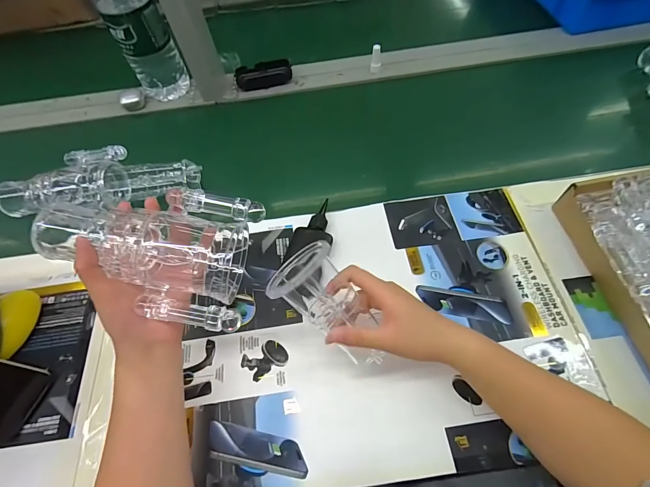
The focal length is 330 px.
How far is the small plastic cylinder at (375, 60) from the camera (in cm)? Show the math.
Edges: (378, 43), (374, 73)
True size ~ 5.8 cm
Size in pixels = sqrt((378 - 374)**2 + (73 - 43)**2) = 30 px
Distance = focal length * true size / size in pixels = 330 * 5.8 / 30 = 63.8 cm
